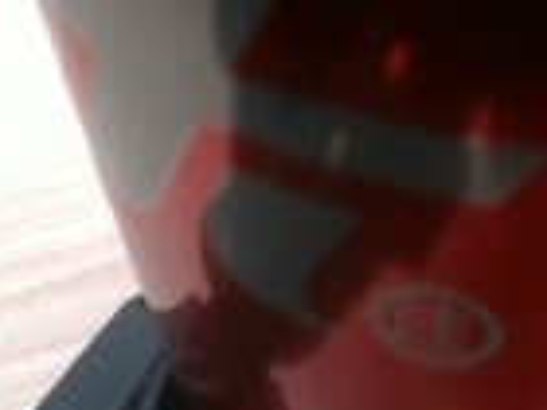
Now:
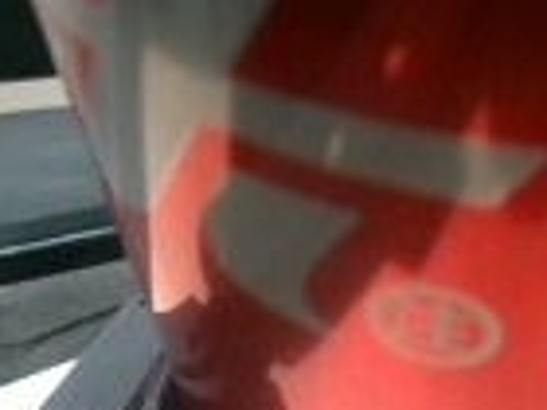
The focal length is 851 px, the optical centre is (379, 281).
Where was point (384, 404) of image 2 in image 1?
moved
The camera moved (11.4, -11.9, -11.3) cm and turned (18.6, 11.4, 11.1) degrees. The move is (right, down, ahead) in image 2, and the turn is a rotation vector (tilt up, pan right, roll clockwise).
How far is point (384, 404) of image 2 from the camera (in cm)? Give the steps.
Match in image 1: it moved, so can't triangulate
Estimated depth ≈ 5.1 cm
